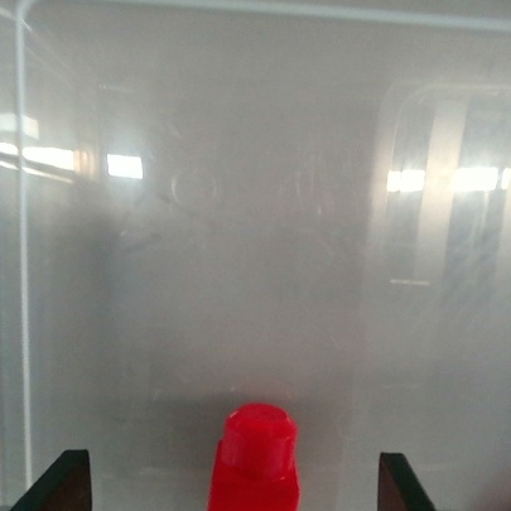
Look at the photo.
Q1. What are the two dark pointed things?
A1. They look like the gripper's fingers.

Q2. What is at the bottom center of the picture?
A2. It is a red block with a round stud on it.

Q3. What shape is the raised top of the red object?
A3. It is a rounded cylinder.

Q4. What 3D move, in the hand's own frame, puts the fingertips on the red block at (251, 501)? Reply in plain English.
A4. 0.6 centimeters right, 0.7 centimeters down and 0.1 centimeters forward in the gripper frame.

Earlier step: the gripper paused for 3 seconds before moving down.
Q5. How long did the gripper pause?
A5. The gripper paused for 3 seconds.

